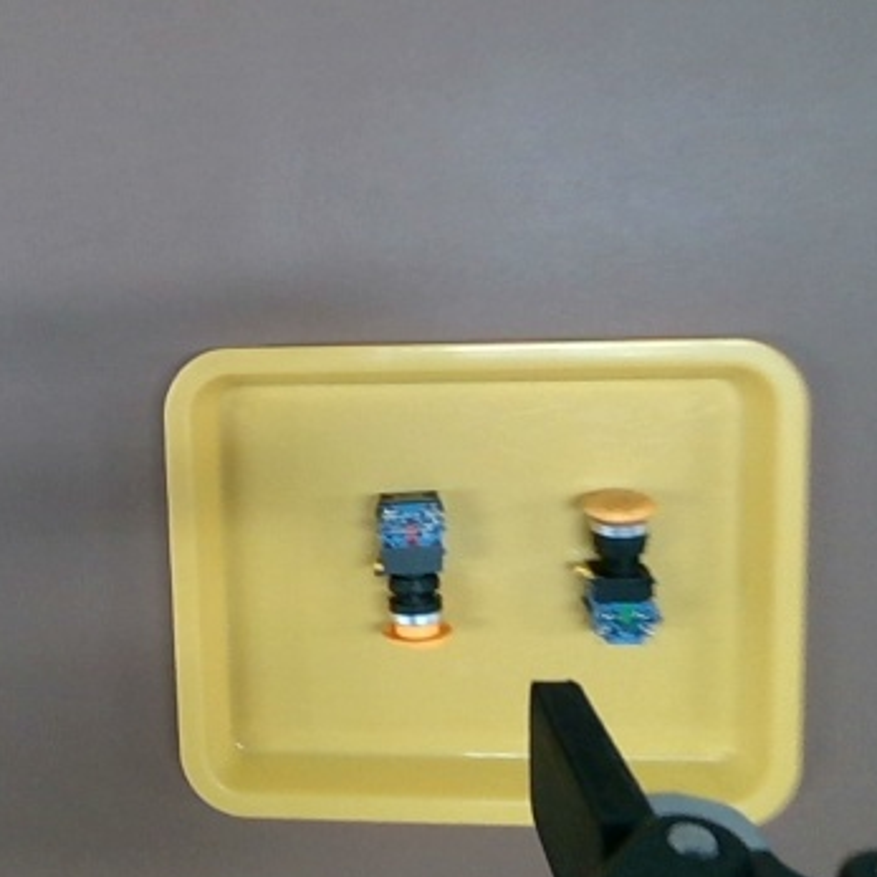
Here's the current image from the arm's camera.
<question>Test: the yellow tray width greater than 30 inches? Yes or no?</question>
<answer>no</answer>
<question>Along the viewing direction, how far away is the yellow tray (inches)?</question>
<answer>22.3 inches.</answer>
